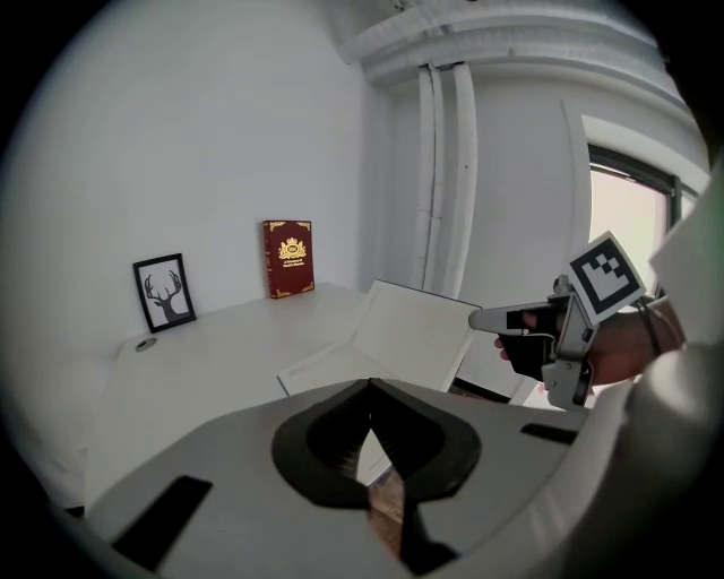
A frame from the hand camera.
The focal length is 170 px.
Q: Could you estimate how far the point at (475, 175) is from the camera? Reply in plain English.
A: Around 59.6 centimetres.
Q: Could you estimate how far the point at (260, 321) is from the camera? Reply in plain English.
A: Around 42.3 centimetres.
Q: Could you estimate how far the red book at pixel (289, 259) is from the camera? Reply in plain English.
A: Around 58.4 centimetres.
